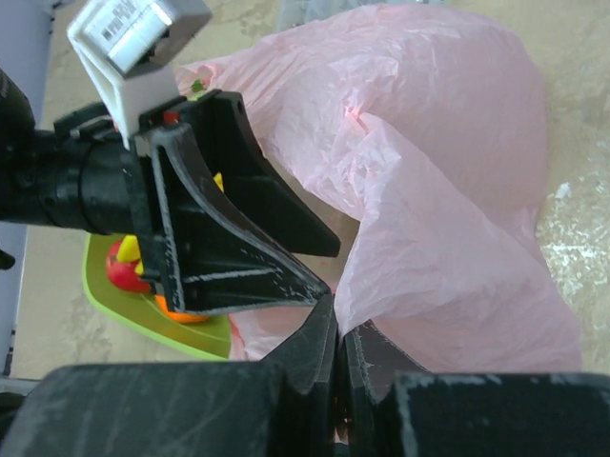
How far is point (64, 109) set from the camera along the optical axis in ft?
2.64

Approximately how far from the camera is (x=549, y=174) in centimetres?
36.0

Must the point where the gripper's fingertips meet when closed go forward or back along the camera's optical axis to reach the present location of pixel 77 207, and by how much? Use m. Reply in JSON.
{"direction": "forward", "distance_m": 0.082}

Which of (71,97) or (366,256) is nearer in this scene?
(366,256)

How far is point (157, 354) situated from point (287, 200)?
415mm

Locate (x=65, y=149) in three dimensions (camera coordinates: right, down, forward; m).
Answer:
(-0.126, -0.042, 0.232)

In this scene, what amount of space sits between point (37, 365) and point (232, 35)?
60.8 cm

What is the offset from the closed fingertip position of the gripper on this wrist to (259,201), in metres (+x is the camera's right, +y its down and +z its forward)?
(-0.042, -0.045, 0.122)

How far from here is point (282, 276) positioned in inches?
8.88

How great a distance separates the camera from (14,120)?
214 millimetres

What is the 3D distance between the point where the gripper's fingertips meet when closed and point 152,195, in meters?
0.11

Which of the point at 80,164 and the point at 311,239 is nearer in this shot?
the point at 80,164

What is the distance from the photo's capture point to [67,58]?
0.83m

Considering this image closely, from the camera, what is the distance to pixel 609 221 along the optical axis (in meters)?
0.33

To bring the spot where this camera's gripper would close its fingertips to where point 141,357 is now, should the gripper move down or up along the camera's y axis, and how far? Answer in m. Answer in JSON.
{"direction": "down", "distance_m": 0.152}

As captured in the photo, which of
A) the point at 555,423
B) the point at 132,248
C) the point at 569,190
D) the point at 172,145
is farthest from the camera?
the point at 132,248

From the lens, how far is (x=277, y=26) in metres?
0.56

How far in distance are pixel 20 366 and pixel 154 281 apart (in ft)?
2.21

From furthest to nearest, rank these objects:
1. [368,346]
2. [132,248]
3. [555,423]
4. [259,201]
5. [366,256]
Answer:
[132,248], [259,201], [366,256], [368,346], [555,423]

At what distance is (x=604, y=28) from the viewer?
0.36 m

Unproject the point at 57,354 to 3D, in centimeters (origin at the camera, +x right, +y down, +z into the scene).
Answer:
(-38.9, 20.1, 69.1)

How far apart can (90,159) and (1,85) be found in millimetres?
47

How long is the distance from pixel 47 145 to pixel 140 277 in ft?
0.28

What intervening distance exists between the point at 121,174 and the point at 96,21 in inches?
2.83

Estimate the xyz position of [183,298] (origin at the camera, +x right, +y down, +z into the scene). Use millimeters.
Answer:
(-64, 37, 227)

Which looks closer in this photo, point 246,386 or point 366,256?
point 246,386

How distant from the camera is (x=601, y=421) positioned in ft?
0.09
